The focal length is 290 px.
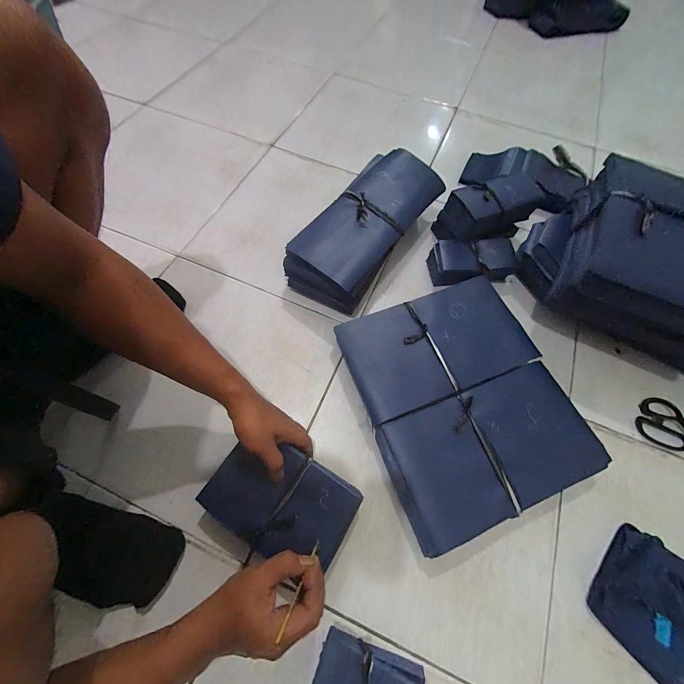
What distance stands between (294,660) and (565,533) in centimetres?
40.7

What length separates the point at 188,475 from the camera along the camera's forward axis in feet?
1.453

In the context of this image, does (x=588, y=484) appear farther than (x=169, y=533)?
Yes

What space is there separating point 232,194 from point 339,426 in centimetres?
57.5

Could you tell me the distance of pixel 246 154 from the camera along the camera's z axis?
0.740 m

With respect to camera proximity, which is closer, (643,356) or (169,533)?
(169,533)

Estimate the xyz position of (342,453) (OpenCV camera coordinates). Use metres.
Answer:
(0.001, 0.178, 0.464)

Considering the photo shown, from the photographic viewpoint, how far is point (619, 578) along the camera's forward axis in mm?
404

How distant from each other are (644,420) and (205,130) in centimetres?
114.3

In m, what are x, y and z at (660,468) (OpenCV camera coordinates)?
(0.512, 0.202, 0.467)

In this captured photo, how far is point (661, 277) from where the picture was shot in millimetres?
408

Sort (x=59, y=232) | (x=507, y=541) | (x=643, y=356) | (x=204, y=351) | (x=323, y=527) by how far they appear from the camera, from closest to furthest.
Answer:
(x=59, y=232)
(x=204, y=351)
(x=323, y=527)
(x=507, y=541)
(x=643, y=356)

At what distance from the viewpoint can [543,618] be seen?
39.1 centimetres

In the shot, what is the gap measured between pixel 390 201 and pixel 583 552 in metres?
0.634

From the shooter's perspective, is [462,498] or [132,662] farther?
[462,498]

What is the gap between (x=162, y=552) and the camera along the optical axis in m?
0.400

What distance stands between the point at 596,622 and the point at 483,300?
0.482 metres

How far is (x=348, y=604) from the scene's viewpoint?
0.386 metres

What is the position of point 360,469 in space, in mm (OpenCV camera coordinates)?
(28, 199, 455)

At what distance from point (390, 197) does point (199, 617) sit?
64.9 centimetres

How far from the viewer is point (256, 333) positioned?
545mm

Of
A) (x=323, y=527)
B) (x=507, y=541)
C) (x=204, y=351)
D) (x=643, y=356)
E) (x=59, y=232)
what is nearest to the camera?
(x=59, y=232)

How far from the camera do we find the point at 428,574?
1.332 feet
